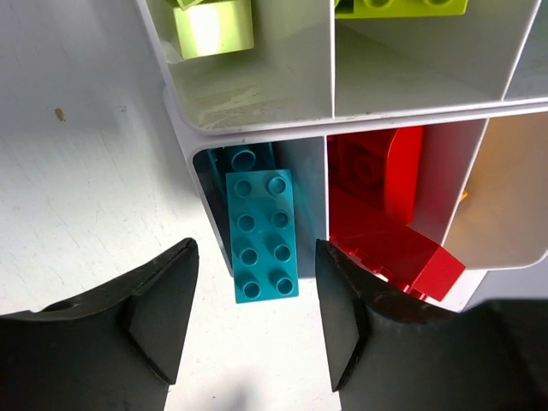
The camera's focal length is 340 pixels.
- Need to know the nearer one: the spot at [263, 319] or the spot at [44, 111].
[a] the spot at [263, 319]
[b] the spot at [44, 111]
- b
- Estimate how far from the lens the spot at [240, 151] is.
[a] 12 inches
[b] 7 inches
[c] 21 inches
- b
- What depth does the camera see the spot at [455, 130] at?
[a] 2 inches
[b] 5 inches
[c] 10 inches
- b
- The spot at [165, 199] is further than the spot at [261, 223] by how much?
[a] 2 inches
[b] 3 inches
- b
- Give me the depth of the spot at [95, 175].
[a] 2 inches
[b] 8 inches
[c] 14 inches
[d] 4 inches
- b
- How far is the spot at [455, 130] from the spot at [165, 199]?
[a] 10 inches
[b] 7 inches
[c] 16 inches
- b
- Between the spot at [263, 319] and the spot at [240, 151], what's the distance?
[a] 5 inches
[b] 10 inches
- b
